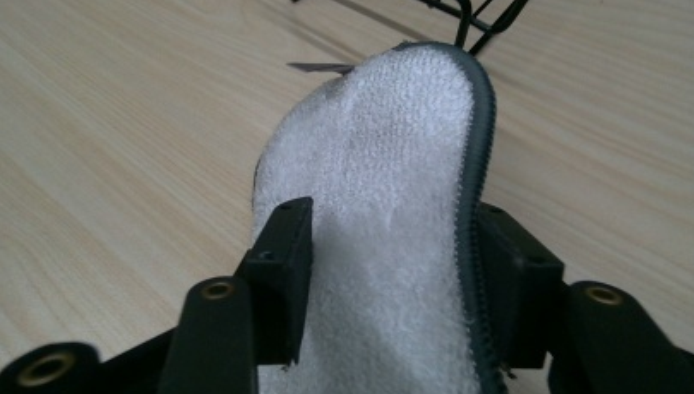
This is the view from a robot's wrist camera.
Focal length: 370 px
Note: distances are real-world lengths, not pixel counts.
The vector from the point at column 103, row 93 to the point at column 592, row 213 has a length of 9.2 in.
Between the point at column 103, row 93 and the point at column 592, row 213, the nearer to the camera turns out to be the point at column 592, row 213.
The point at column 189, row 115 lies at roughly 7.1 in from the camera.
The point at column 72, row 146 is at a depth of 6.9 in.
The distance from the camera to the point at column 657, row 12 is 7.7 in.
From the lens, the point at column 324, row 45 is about 7.7 in away.
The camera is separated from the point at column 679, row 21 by 7.5 in.
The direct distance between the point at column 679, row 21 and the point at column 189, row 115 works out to 10.0 in.
